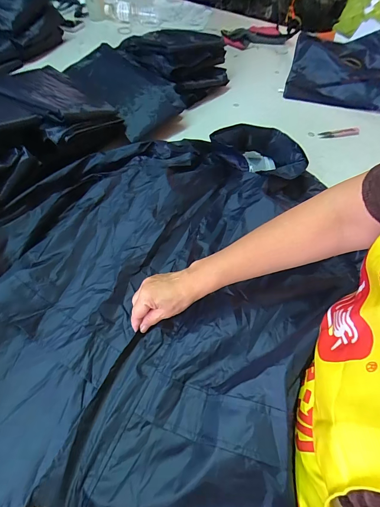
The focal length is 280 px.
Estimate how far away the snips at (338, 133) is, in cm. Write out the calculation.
Endpoints: (318, 137), (359, 131)
Physical span ≈ 10.9 cm
Span in pixels = √((359 - 318)² + (137 - 131)²) = 41 px
Depth = focal length × physical span / span in pixels = 280 × 10.9 / 41 = 74.4 cm
